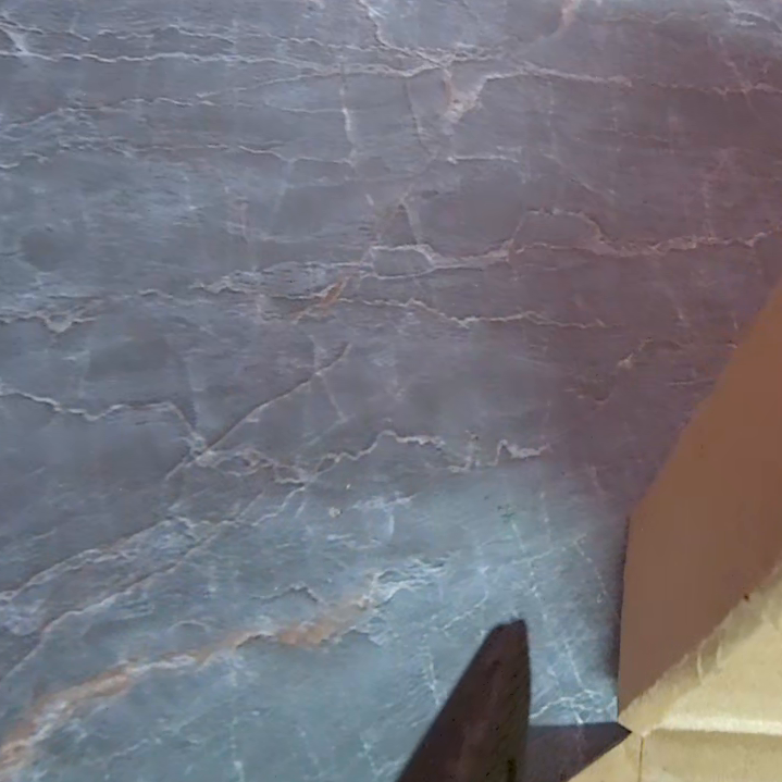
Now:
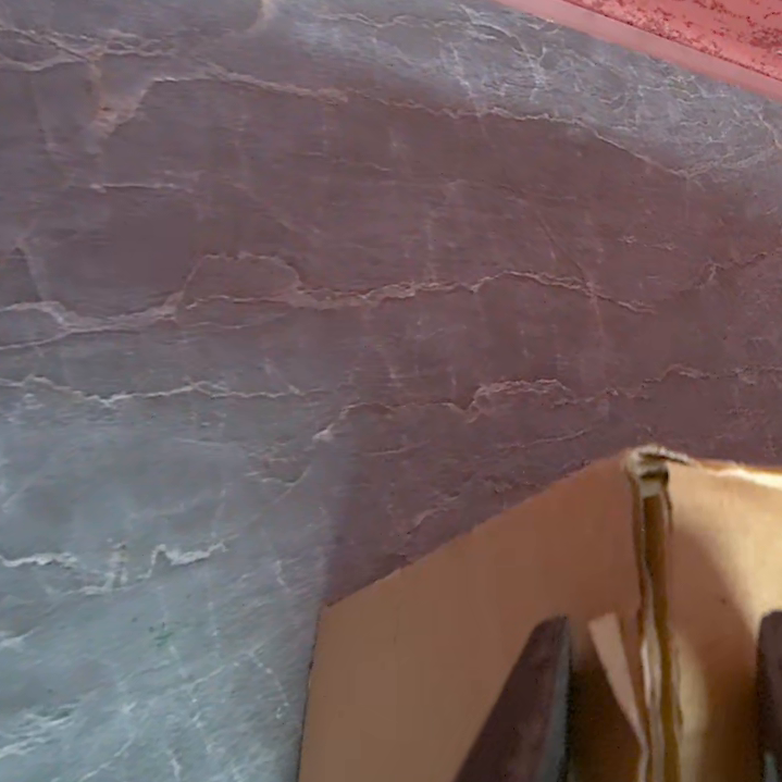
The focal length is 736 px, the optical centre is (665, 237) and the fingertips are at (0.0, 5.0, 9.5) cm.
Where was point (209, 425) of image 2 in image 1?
[536, 347]
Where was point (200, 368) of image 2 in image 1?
[528, 301]
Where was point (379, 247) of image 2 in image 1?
[662, 205]
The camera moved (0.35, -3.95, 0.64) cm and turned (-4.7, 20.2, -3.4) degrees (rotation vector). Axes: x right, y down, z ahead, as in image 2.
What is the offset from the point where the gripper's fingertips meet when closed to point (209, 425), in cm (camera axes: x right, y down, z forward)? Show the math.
Match in image 1: (536, 347)
Lens distortion: small
Corrected for the turn = (536, 347) rotated by (4.7, -20.2, 3.4) degrees = (235, 279)
Shift in y = 279 - 425 = -146 px
Pixels from centre = 279 - 237 = 42 px
Depth = (focal length * move down - pixels from centre * move ahead) / shift = (736 * (-3.95) - 42 * 0.64) / (-146) = (-2907.2 - 26.88) / (-146) = -2934.08 / (-146) = 20.1 cm
Right of the camera ≈ -12.5 cm
Down from the camera ≈ 4.8 cm
Offset = (right, down, depth) - fingertips = (-12.5, 4.8, 20.1) - (0.0, 5.0, 9.5) = (-12.5, -0.2, 10.6) cm
Would the fingertips close on that exact spot? no
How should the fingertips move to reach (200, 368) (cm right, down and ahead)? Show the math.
Match in image 1: (528, 301)
Lens distortion: small
Corrected for the turn = (528, 301) rotated by (4.7, -20.2, 3.4) degrees = (226, 227)
Shift in y = 227 - 368 = -141 px
Pixels from centre = 227 - 237 = -10 px
Depth = (focal length * move down - pixels from centre * move ahead) / shift = (736 * (-3.95) - (-10) * 0.64) / (-141) = (-2907.2 - (-6.4)) / (-141) = -2900.8 / (-141) = 20.6 cm
Right of the camera ≈ -13.0 cm
Down from the camera ≈ 3.4 cm
Offset = (right, down, depth) - fingertips = (-13.0, 3.4, 20.6) - (0.0, 5.0, 9.5) = (-13.0, -1.6, 11.1) cm
Would the fingertips close on that exact spot? no
